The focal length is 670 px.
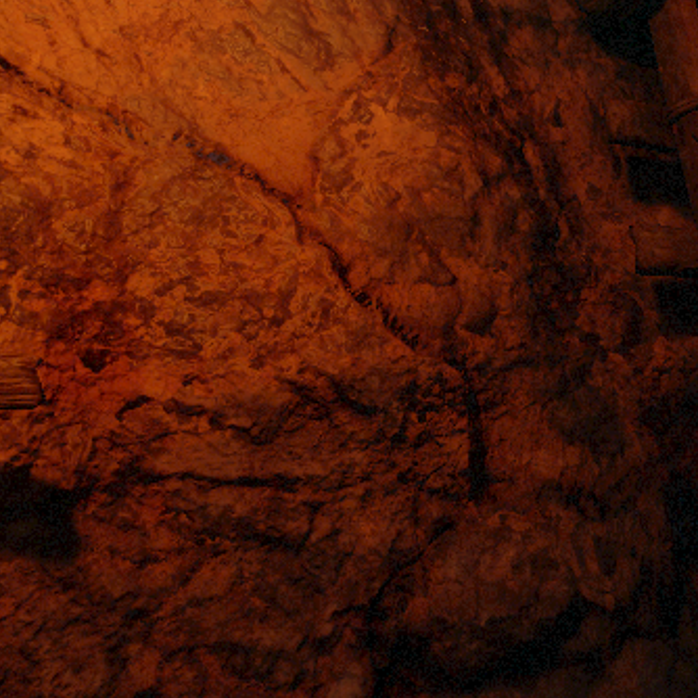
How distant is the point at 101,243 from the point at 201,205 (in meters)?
0.41

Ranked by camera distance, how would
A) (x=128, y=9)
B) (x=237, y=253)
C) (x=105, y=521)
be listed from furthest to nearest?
(x=128, y=9)
(x=237, y=253)
(x=105, y=521)

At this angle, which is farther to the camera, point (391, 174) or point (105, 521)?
point (391, 174)

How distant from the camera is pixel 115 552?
267 centimetres

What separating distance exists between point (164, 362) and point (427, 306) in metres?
1.09

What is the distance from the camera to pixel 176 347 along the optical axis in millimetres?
2789

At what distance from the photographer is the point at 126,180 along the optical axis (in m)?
2.88

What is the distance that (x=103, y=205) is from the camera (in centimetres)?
281

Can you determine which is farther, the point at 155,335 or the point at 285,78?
the point at 285,78

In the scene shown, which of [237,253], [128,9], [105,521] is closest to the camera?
[105,521]

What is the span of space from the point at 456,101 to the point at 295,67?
2.76 ft

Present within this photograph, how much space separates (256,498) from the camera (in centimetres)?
284

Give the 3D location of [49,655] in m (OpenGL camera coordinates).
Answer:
(-0.95, -0.97, -2.56)

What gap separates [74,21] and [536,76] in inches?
91.6

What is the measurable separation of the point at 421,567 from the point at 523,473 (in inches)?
23.5

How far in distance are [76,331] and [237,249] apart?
25.9 inches

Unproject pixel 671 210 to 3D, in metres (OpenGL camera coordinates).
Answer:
(1.89, 0.81, -3.59)

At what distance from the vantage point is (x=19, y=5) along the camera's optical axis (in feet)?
9.56

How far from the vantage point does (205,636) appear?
2745 mm

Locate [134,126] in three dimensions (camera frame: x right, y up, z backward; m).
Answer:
(-0.90, 0.98, -2.97)

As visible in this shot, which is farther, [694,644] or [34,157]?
[694,644]

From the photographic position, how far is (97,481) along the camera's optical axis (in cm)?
267

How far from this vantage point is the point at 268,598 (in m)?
2.84
